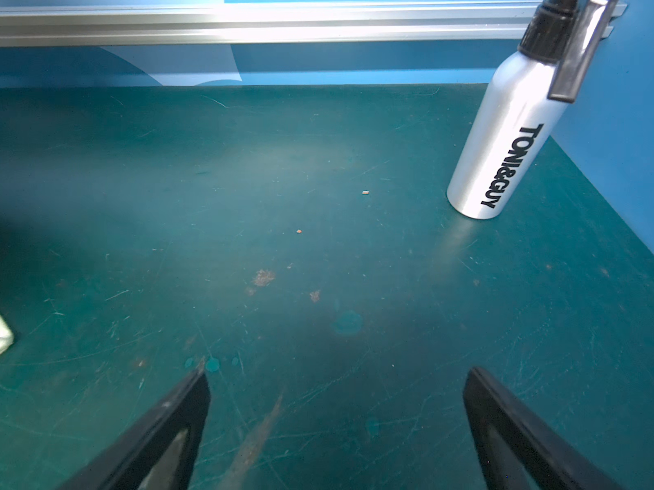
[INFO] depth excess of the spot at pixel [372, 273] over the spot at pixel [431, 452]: 6.6cm
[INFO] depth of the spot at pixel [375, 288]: 20.7cm
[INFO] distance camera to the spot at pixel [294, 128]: 33.9cm
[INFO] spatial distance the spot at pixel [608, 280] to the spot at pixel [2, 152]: 60.0cm
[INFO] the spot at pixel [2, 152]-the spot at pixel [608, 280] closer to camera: the spot at pixel [608, 280]
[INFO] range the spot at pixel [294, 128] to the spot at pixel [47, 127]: 30.7cm
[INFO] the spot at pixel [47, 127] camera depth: 33.7cm
